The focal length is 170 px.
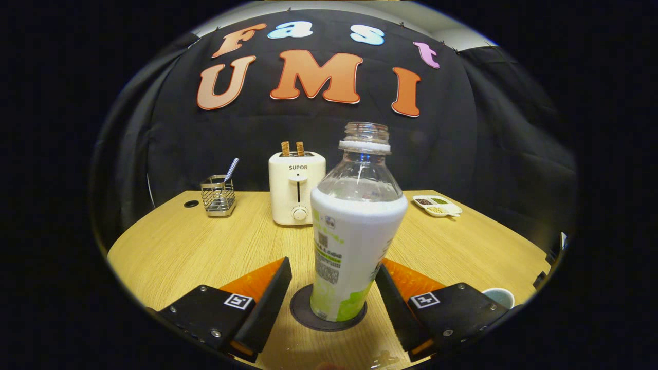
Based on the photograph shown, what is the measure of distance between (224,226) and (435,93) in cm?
107.4

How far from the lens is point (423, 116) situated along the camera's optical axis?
0.643m

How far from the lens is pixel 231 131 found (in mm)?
518

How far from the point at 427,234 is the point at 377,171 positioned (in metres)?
0.320

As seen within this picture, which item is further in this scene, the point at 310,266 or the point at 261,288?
the point at 310,266

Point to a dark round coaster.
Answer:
[302, 312]

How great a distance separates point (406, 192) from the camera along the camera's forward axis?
63.5 cm

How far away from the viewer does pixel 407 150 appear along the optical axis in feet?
2.233

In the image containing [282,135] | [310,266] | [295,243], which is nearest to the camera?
[310,266]

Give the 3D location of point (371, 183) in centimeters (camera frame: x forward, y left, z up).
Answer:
(8.8, -2.0, 0.5)

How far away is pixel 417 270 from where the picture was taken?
0.219m

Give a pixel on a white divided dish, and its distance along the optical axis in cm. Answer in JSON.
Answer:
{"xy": [438, 205], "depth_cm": 45.6}

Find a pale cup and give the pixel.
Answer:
[499, 296]

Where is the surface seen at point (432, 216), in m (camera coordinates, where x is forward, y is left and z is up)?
(0.409, -0.275, -0.080)

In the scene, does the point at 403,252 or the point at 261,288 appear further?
the point at 403,252

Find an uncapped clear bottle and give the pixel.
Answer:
(354,226)

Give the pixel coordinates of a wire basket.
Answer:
(218, 195)

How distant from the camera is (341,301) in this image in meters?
0.108

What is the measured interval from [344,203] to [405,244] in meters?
0.273

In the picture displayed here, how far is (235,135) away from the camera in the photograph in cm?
52.7

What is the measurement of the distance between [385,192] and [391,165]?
25.83 inches

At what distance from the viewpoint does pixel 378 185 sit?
0.288 feet

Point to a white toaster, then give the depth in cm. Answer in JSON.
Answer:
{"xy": [297, 187], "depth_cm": 32.2}
